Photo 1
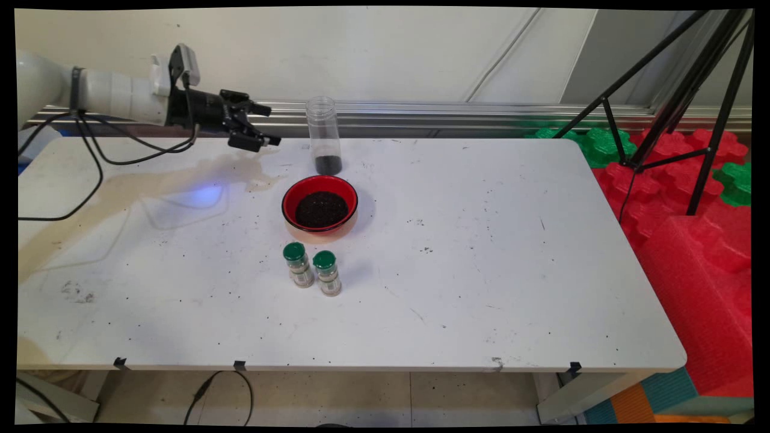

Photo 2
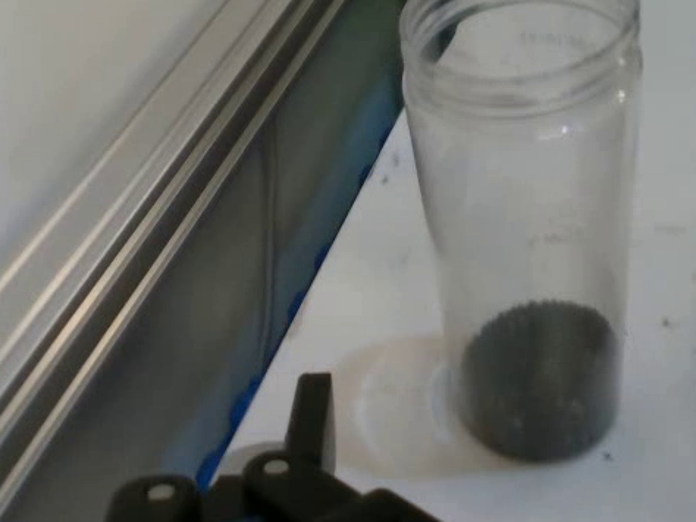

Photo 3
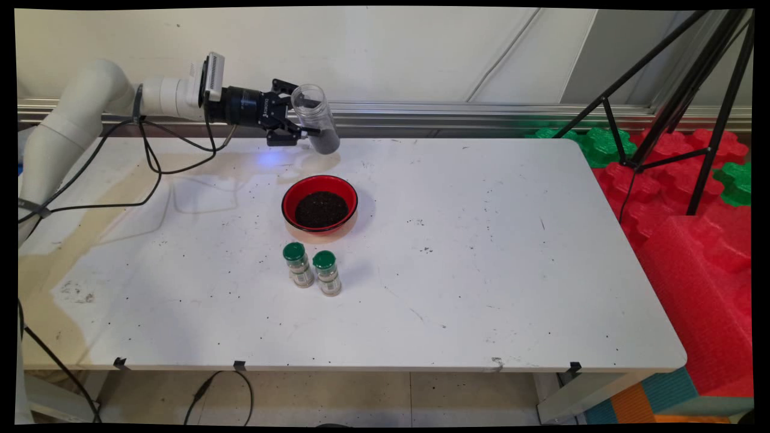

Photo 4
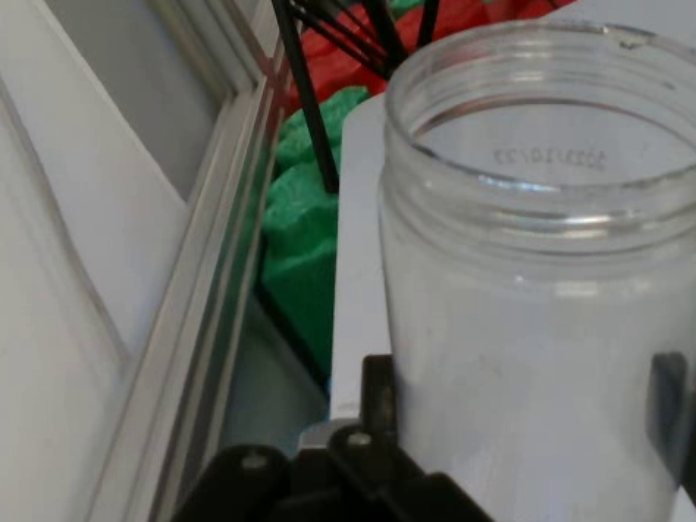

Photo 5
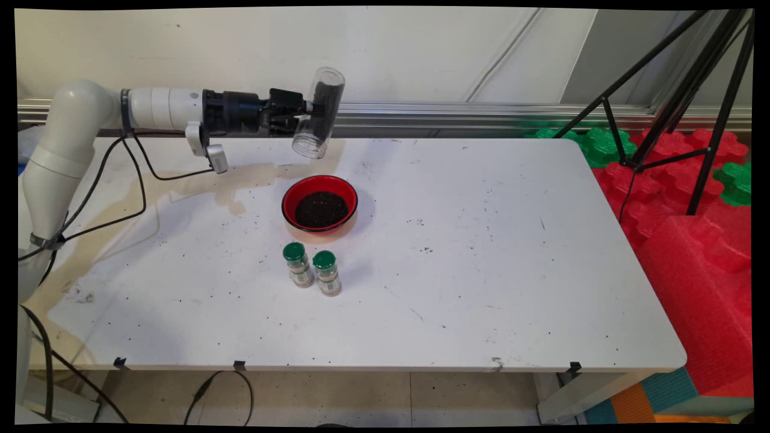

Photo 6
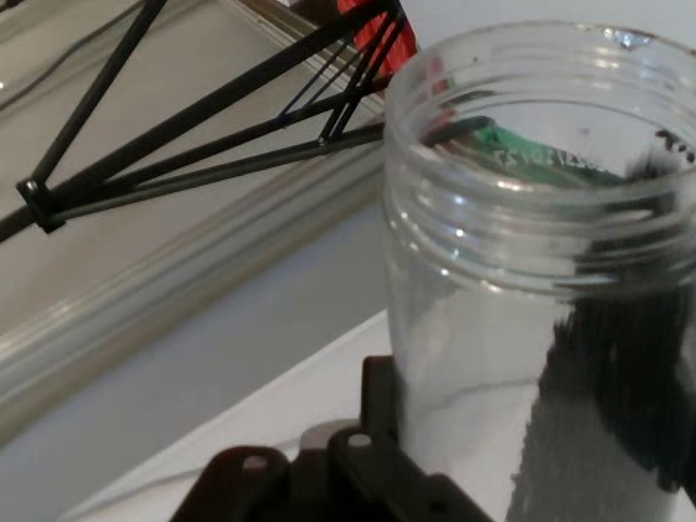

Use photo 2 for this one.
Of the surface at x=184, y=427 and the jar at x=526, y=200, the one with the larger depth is the surface at x=184, y=427.
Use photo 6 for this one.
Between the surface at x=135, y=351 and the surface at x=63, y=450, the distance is 0.155 meters.
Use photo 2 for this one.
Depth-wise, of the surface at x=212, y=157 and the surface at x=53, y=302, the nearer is the surface at x=53, y=302.
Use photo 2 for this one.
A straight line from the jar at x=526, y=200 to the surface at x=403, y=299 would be 0.174 meters long.
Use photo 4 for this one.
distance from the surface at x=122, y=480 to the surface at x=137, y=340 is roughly 0.180 meters
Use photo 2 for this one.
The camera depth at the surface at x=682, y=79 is 0.472 meters.
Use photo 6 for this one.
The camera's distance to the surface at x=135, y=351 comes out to 1.119 meters.
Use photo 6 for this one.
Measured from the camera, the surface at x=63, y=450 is 1.014 meters away.
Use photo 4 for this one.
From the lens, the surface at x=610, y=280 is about 0.129 meters away.
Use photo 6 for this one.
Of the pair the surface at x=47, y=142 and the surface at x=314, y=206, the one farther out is the surface at x=47, y=142.
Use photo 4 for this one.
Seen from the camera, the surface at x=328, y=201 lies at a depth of 0.835 meters.
